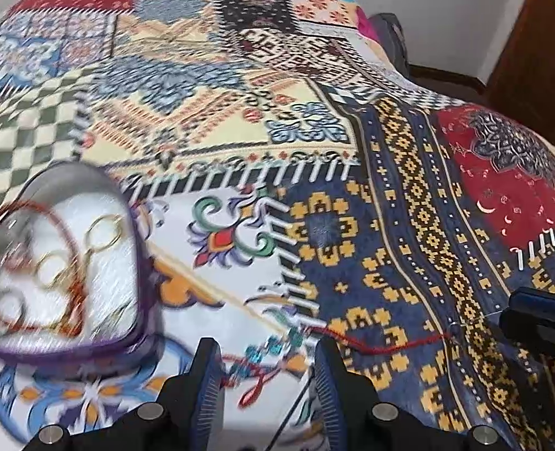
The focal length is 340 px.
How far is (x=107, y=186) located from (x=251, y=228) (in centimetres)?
7.8

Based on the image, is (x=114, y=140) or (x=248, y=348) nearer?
(x=248, y=348)

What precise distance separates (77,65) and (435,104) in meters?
0.486

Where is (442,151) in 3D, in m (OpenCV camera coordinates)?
(0.127, -0.060, 0.237)

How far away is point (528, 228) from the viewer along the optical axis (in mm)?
189

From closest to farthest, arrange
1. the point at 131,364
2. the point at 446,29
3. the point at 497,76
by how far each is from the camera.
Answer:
the point at 131,364
the point at 446,29
the point at 497,76

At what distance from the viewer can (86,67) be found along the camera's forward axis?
0.235m

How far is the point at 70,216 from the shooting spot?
0.138m

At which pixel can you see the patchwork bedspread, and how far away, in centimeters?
(406,217), 20.8 centimeters

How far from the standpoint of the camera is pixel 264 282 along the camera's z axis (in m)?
0.163

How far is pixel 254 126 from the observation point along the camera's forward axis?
0.658 ft

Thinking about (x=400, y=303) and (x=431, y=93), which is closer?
(x=400, y=303)

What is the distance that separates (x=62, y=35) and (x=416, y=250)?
1.859 feet

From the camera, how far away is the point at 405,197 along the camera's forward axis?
0.695 ft

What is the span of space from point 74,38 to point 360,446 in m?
0.597

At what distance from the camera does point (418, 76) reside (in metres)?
1.732

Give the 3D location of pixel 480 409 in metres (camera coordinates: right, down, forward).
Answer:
(0.103, 0.088, 0.127)

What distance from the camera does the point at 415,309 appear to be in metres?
0.163
